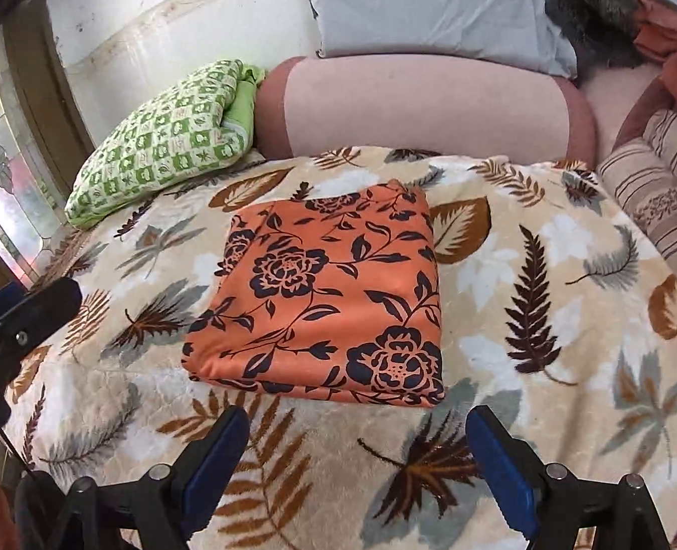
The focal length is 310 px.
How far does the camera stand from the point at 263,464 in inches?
8.59

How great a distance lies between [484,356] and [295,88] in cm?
64.6

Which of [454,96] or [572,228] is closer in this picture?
[572,228]

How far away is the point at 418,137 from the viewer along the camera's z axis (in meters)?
0.59

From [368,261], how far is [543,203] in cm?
34.7

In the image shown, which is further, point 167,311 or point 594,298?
point 167,311

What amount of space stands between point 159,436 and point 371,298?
255 mm

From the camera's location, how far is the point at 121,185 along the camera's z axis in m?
0.55

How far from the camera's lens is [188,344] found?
0.25 metres

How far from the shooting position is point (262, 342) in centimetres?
25.8

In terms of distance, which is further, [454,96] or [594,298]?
[454,96]

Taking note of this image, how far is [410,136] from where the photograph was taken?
0.59 metres

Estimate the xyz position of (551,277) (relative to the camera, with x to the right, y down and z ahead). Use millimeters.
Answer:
(261, -6, 316)

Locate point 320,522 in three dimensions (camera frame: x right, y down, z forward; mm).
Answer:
(-17, 188, 182)

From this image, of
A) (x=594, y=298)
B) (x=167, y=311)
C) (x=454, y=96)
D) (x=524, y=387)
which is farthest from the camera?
(x=454, y=96)

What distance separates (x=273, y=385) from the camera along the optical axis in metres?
0.25

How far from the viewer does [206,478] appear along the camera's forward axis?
0.223ft

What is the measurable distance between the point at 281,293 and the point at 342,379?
0.11 m

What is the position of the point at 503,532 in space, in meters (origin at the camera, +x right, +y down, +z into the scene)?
(0.126, 0.192, 0.148)

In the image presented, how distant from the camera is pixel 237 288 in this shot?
306mm

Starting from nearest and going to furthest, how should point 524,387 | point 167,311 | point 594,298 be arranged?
point 524,387
point 594,298
point 167,311

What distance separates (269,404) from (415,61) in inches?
27.93

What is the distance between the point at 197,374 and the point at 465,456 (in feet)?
0.79
